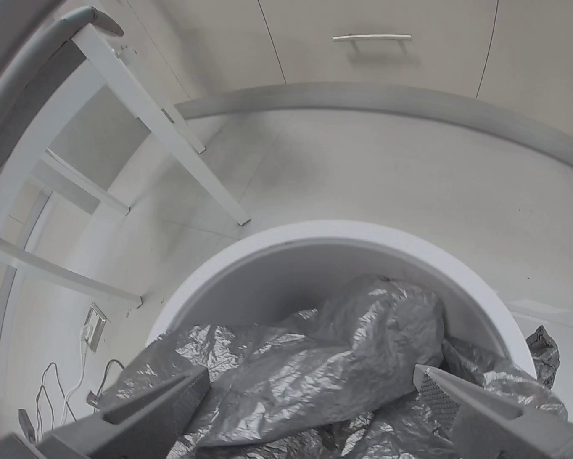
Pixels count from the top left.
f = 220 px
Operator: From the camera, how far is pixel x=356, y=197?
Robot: I'd say 41.8 cm.
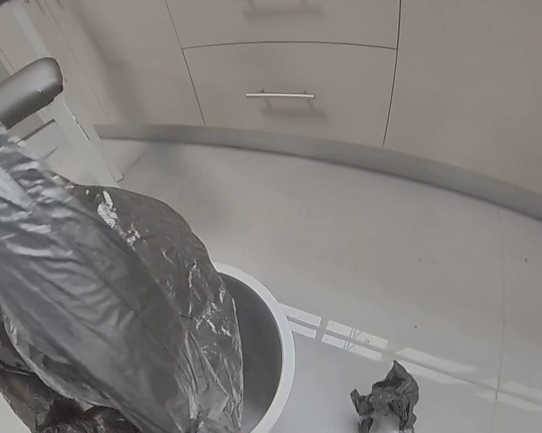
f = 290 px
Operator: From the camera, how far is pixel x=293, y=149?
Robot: I'd say 83.8 cm.
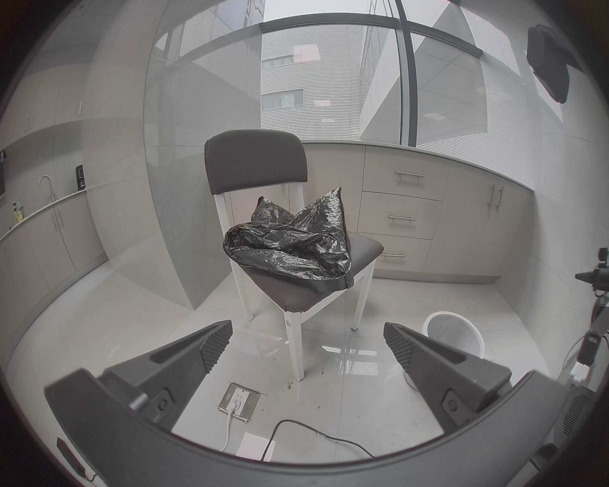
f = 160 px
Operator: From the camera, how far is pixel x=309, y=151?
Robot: I'd say 73.4 cm.
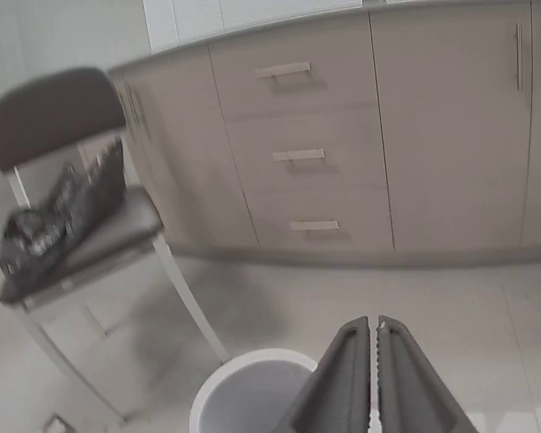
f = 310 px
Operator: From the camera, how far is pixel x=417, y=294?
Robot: I'd say 84.6 cm.
